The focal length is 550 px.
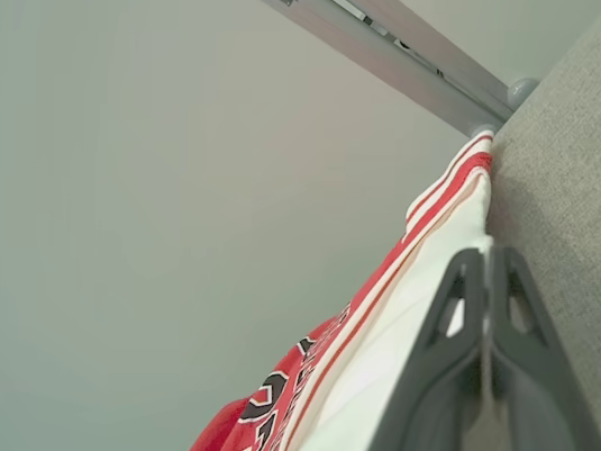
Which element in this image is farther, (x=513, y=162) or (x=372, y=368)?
(x=513, y=162)

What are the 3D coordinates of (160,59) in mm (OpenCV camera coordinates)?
(-124, -154, 566)

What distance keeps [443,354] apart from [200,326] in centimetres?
71.0

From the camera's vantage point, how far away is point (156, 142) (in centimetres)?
61.8

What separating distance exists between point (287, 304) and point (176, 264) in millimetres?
135

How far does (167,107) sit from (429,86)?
25.5 cm

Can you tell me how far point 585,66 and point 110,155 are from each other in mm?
509

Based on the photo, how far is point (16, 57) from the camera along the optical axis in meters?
0.581

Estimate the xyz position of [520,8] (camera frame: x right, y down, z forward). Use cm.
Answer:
(20.5, -20.9, 49.4)

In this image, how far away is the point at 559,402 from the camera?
0.215 feet

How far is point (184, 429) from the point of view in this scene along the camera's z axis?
89.2 centimetres

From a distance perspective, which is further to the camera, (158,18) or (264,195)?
(264,195)

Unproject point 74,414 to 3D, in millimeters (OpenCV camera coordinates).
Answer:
(-298, 259, 879)

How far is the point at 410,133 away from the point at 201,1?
228 millimetres

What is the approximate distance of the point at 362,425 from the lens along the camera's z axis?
0.170 meters

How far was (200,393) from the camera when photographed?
2.759ft

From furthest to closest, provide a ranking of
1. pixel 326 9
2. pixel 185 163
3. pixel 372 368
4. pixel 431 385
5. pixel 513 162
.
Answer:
pixel 185 163 → pixel 326 9 → pixel 513 162 → pixel 372 368 → pixel 431 385

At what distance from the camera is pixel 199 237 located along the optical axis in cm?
68.4

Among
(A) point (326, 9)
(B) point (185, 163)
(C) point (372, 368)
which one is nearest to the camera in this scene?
(C) point (372, 368)

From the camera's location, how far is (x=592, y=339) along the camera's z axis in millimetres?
151

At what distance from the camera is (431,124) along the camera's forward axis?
1.890 feet

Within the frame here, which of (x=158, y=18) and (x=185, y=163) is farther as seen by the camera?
(x=185, y=163)
